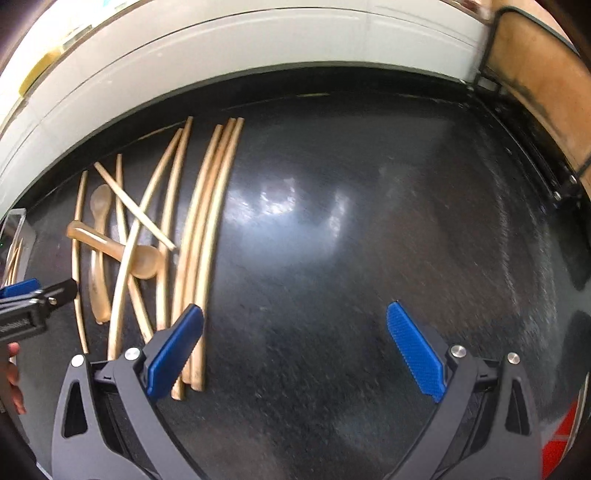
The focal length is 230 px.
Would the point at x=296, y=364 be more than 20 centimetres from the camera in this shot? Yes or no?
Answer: no
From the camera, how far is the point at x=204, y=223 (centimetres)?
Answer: Around 15.2 centimetres.
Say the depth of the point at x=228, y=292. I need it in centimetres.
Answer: About 13.3 centimetres from the camera.
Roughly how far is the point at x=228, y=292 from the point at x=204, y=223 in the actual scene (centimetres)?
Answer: Just about 5.4 centimetres.
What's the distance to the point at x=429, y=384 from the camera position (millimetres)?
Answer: It's about 61 millimetres away.
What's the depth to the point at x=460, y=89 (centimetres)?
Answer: 22.3 centimetres, roughly.
